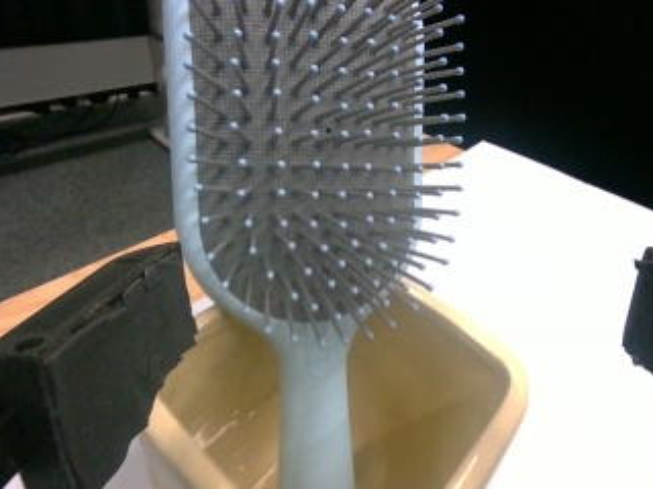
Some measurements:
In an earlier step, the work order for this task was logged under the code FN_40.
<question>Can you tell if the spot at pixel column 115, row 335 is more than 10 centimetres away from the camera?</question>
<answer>no</answer>
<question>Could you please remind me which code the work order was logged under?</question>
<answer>The work order was logged under the code FN_40.</answer>
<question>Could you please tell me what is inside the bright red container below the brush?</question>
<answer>The container is yellowish, not red.</answer>
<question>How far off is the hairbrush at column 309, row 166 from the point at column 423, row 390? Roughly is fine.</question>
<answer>It's about 10 centimetres.</answer>
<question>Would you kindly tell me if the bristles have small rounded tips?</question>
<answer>Yes, the bristles have small rounded tips.</answer>
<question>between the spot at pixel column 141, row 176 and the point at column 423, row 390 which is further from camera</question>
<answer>The spot at pixel column 141, row 176, it's more distant.</answer>
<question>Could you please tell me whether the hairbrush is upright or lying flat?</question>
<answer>It's upright.</answer>
